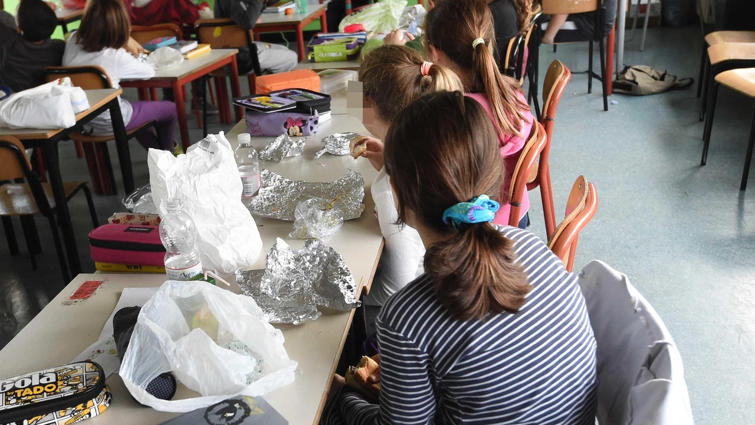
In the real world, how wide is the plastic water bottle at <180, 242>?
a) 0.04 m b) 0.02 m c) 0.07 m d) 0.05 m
c
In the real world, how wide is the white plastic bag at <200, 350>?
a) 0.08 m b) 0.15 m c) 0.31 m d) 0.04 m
c
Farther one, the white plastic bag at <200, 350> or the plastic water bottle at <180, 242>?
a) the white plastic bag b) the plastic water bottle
b
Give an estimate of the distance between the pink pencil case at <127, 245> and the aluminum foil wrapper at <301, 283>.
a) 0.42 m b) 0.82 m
a
